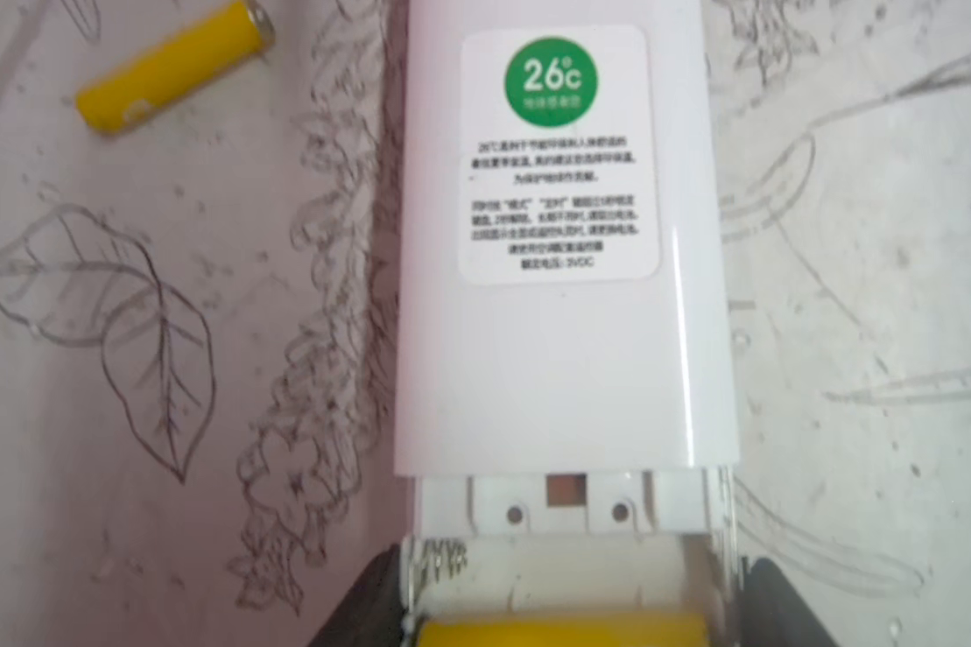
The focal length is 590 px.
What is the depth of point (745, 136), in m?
0.127
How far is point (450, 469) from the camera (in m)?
0.089
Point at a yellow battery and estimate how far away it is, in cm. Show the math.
Location: (199, 52)
Opposite edges: (85, 121), (266, 14)
Span in the image = sqrt((266 - 85)^2 + (121 - 14)^2) = 210 px
Physical span: about 4.4 cm
Distance = focal length * physical span / span in the image = 590 * 4.4 / 210 = 12.4 cm
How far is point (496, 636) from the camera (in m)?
0.087
